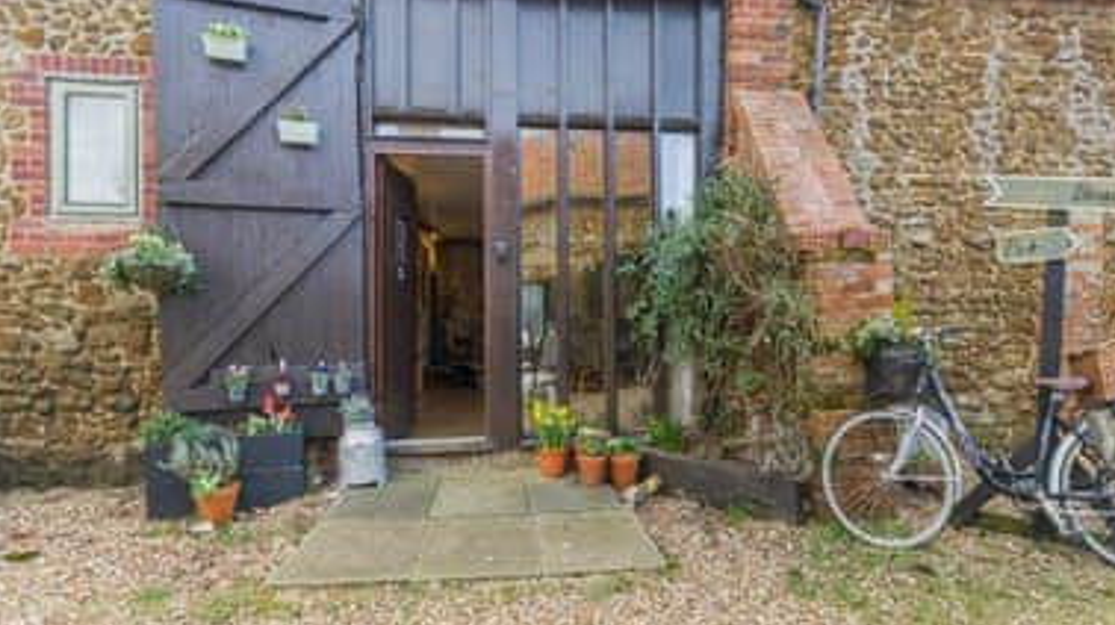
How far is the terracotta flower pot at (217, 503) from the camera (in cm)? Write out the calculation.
Endpoints: (218, 484), (218, 527)
True size ≈ 24.7 cm
Size in pixels = 527 − 484 = 43 px
Focal length ≈ 580 px
Depth = focal length × true size ÷ size in pixels = 580 × 24.7 ÷ 43 = 333.2 cm
